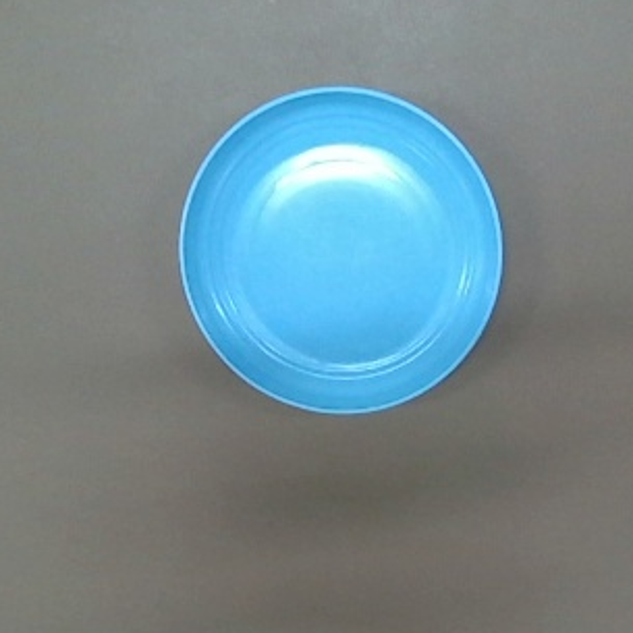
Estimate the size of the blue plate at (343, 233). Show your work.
Physical span: about 19.6 cm
Opposite edges: (341, 88), (341, 411)
Span in pixels = 411 - 88 = 323 px
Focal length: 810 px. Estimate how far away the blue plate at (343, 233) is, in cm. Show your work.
Distance from the camera = focal length * physical span / span in pixels = 810 * 19.6 / 323 = 49.2 cm
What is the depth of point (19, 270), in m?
0.513
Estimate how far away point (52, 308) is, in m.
0.521
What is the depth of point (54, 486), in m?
0.560
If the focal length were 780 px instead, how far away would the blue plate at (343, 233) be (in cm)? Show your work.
Distance from the camera = focal length * physical span / span in pixels = 780 * 19.6 / 323 = 47.3 cm
